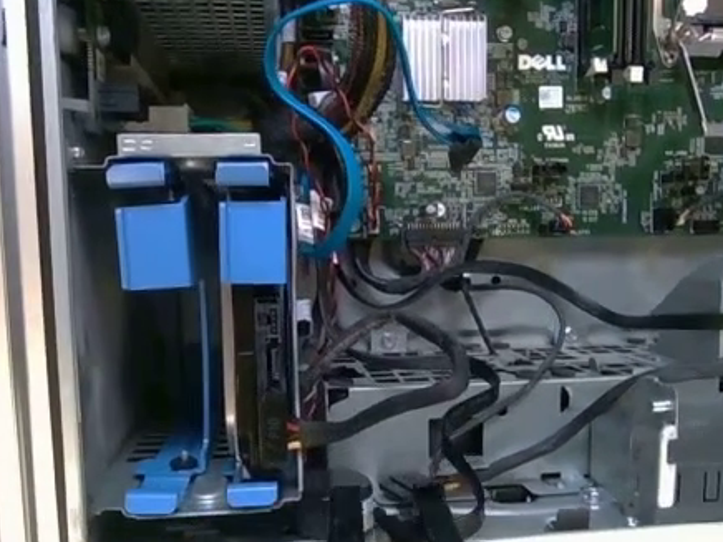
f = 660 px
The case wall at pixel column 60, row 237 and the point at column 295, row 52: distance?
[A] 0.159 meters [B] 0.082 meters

[A] 0.159 meters

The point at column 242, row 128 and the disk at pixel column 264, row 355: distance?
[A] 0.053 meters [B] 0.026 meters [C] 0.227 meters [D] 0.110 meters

[D] 0.110 meters

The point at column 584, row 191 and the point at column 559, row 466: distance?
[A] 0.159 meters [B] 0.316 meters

[A] 0.159 meters

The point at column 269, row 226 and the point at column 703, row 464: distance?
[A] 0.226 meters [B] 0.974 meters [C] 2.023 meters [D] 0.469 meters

[A] 0.226 meters

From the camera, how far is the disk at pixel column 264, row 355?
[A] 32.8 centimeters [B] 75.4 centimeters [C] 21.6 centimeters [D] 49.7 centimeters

[C] 21.6 centimeters

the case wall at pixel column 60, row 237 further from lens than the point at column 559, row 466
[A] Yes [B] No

[B] No

